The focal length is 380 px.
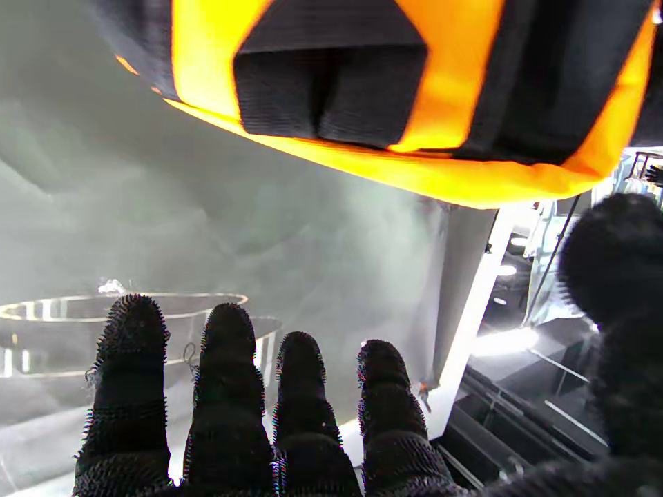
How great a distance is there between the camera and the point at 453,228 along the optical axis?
122.4 centimetres

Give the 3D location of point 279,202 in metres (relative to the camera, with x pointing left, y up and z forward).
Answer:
(0.102, 0.089, 0.729)

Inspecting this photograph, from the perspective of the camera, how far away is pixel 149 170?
1.778 ft

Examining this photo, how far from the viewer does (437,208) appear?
1.14m

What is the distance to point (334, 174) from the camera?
2.678ft

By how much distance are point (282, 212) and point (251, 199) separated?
7.6cm

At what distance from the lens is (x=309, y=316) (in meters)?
0.86

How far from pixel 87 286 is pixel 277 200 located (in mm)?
350

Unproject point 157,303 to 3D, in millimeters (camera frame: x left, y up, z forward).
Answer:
(279, -88, 588)

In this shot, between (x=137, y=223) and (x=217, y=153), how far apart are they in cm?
17.1

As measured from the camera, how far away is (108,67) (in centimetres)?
48.4

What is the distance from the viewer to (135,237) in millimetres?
555

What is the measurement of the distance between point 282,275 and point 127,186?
345 millimetres

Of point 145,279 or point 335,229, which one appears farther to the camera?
point 335,229

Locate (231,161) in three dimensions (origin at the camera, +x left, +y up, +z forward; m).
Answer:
(0.171, 0.149, 0.638)

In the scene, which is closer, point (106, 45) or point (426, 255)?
point (106, 45)

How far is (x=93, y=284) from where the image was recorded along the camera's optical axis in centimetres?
53.3

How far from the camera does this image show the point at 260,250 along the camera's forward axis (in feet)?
2.36

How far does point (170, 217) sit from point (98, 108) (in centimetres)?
18.0

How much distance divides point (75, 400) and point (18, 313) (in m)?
0.16

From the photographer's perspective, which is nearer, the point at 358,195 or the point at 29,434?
the point at 29,434
